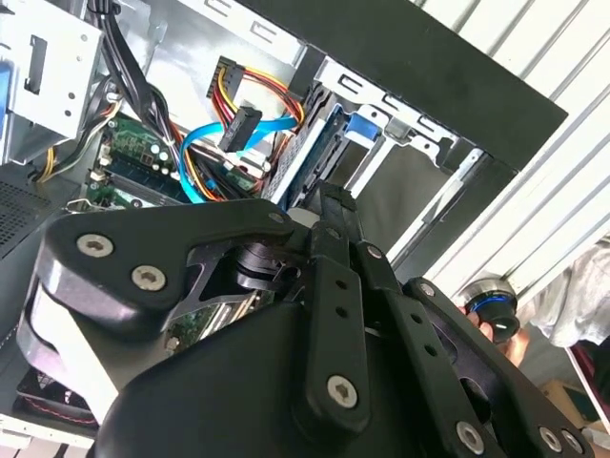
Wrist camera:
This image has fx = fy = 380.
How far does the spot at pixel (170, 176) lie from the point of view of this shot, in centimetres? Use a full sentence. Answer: The image puts the spot at pixel (170, 176) at a depth of 36.7 cm.
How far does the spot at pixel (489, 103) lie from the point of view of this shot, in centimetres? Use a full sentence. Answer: The image puts the spot at pixel (489, 103) at a depth of 18.2 cm.
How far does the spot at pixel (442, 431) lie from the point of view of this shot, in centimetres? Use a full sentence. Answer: The image puts the spot at pixel (442, 431) at a depth of 6.4 cm.
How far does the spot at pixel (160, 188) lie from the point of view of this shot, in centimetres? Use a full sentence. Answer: The image puts the spot at pixel (160, 188) at a depth of 35.2 cm.
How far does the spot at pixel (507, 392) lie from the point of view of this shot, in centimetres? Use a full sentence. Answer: The image puts the spot at pixel (507, 392) at a depth of 8.9 cm.
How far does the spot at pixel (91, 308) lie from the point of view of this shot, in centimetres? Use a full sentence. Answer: The image puts the spot at pixel (91, 308) at a depth of 6.6 cm.
